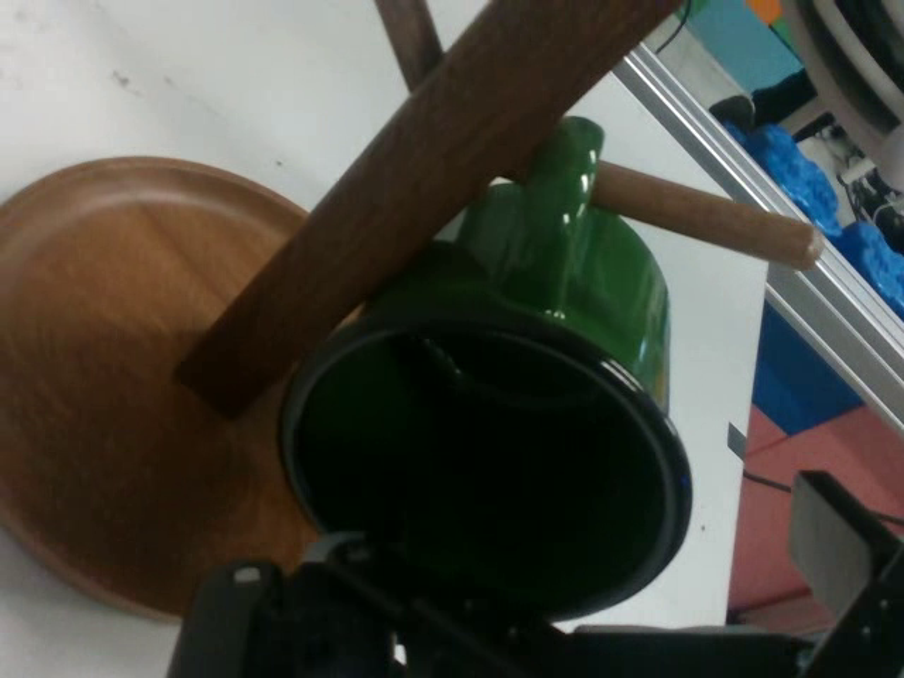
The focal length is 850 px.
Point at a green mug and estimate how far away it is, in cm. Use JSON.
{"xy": [482, 427], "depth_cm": 25.3}
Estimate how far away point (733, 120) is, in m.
1.60
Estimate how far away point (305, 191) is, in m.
0.35
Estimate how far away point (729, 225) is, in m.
0.18
